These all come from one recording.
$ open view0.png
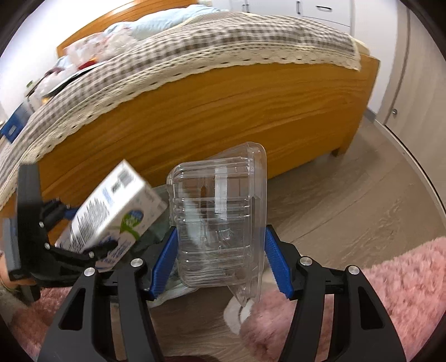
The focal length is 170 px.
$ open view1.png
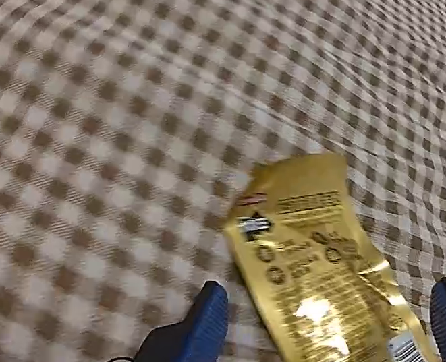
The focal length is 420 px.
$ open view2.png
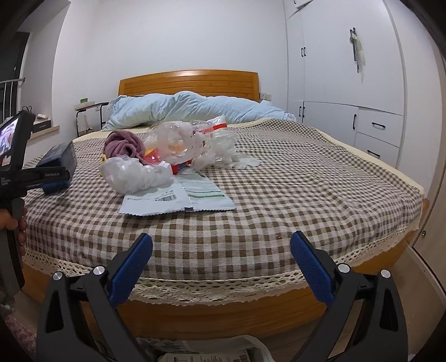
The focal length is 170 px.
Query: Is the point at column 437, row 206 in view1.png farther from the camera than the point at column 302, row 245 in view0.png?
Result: no
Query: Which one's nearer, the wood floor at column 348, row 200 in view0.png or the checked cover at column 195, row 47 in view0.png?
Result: the checked cover
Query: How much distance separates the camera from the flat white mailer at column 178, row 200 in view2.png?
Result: roughly 6.9 inches
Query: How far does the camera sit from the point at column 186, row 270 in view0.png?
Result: roughly 4.6 inches
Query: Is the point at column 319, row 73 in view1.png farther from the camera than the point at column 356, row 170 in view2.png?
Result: no
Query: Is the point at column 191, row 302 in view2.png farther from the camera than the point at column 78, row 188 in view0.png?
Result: no
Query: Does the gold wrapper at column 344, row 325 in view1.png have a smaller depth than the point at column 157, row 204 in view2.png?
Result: yes
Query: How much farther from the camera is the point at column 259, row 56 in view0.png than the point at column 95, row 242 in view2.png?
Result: 2.5 inches
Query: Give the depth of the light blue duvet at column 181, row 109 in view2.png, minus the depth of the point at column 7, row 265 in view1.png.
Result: 33.8 inches
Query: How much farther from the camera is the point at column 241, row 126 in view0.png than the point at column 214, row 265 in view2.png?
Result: 6.3 inches
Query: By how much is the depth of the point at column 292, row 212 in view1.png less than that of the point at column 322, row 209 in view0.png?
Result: 13.2 inches
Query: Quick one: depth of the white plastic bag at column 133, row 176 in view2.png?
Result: roughly 7.3 inches
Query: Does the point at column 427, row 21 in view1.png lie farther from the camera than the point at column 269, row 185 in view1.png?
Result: yes
